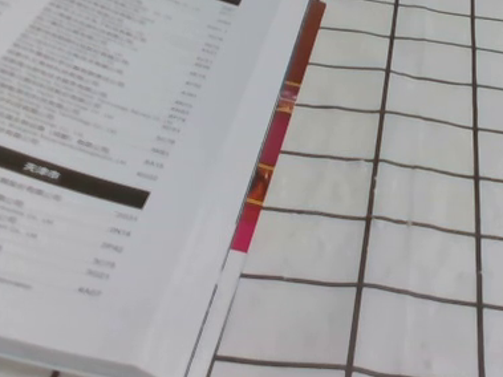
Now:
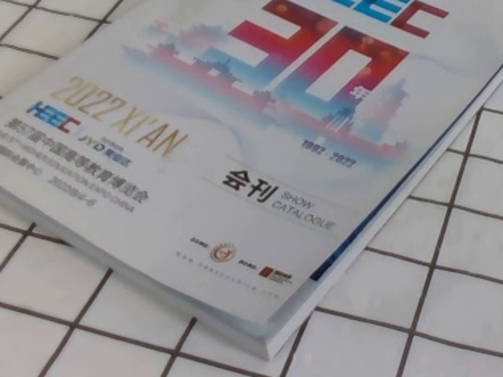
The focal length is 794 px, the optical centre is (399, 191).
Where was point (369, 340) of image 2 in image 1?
[154, 372]
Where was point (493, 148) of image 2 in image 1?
[305, 142]
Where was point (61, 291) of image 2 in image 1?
out of view
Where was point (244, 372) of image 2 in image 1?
out of view
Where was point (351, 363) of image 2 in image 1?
out of view
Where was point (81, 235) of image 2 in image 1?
out of view
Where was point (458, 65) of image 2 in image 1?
[257, 58]
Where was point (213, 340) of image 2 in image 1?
out of view
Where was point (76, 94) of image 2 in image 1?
out of view
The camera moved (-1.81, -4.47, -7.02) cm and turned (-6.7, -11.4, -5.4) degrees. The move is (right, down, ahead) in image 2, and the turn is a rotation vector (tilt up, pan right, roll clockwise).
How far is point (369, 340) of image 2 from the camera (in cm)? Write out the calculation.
In image 1: (154, 372)
Lens distortion: small
With the camera's turn undone = (154, 372) rotated by (6.7, 11.4, 5.4) degrees = (311, 256)
Parallax in y = 256 - 340 = -84 px
Pixels from centre = 256 - 191 = 65 px
Depth = (focal length × move down - pixels from centre × move ahead) / parallax = (794 × (-4.47) - 65 × (-7.02)) / (-84) = (-3549.18 - (-456.3)) / (-84) = -3092.88 / (-84) = 36.8 cm
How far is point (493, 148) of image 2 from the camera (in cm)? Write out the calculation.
In image 1: (305, 142)
Lens distortion: small
With the camera's turn undone = (305, 142) rotated by (6.7, 11.4, 5.4) degrees = (473, 47)
Parallax in y = 47 - 148 = -101 px
Pixels from centre = 47 - 191 = -144 px
Depth = (focal length × move down - pixels from centre × move ahead) / parallax = (794 × (-4.47) - (-144) × (-7.02)) / (-101) = (-3549.18 - 1010.88) / (-101) = -4560.06 / (-101) = 45.1 cm
